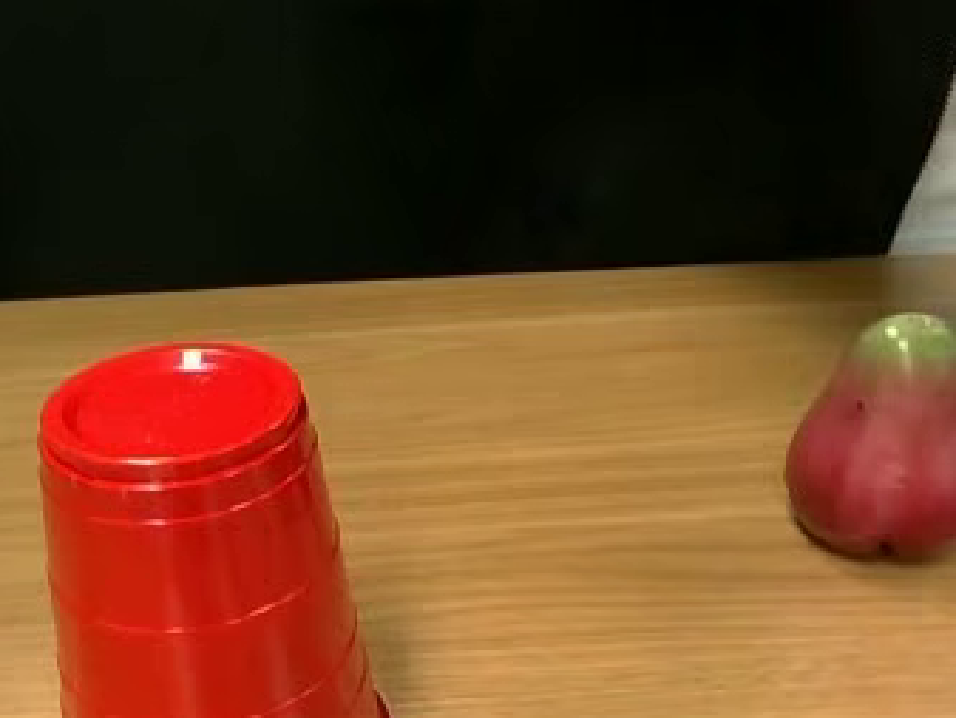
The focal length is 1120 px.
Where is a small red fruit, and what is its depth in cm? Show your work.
Pixel: (892, 444)
Opposite edges: (865, 334), (902, 561)
Apparent size = sqrt((902 - 865)**2 + (561 - 334)**2) = 230 px
Physical size ~ 7.7 cm
Depth = focal length * physical size / apparent size = 1120 * 7.7 / 230 = 37.5 cm
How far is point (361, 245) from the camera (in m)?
0.661
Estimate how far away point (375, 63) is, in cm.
60.9
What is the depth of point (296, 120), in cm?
62.7
